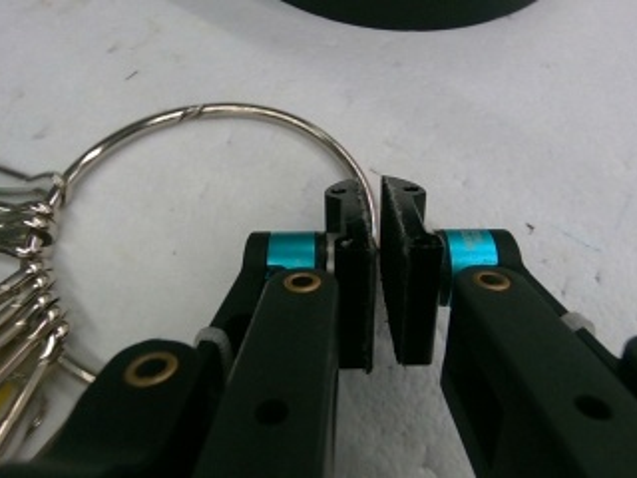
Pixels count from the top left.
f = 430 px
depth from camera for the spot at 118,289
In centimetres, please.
The depth is 10.9 centimetres.

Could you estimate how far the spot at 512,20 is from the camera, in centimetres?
15.0 centimetres, roughly.

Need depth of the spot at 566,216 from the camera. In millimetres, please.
I'd say 115 millimetres.

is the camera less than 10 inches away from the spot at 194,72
Yes.

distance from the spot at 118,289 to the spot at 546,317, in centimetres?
Best guess: 9.5 centimetres.

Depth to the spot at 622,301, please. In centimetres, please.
Roughly 10.4 centimetres.

